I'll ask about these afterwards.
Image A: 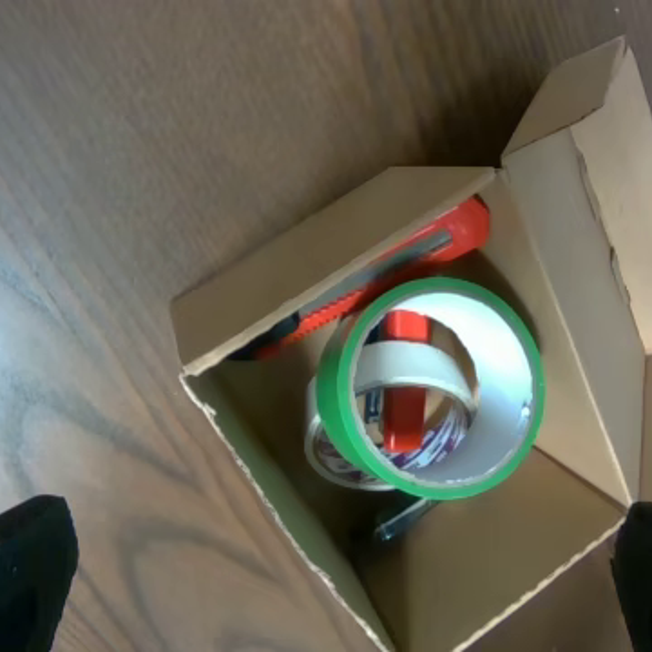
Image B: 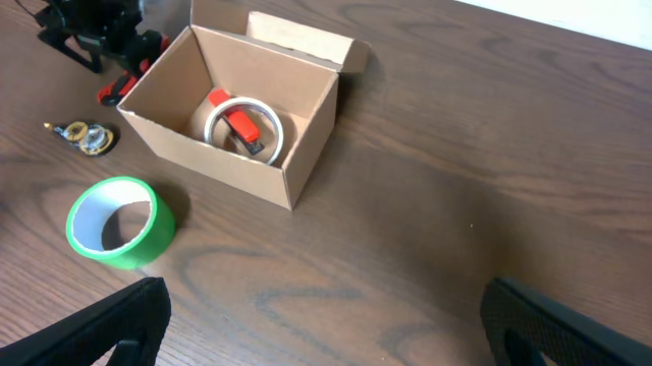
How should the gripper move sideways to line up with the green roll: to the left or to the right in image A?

Right.

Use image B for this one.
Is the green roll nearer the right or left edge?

Left.

